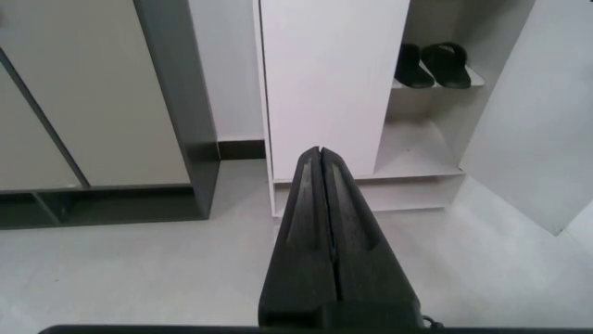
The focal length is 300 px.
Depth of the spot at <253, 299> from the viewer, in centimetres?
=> 74.4 cm
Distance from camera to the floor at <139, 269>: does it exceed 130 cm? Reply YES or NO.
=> NO
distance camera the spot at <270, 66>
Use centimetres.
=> 60.0 cm
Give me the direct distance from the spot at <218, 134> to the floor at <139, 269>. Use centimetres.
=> 48.9 cm
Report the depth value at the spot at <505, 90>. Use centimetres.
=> 66.1 cm
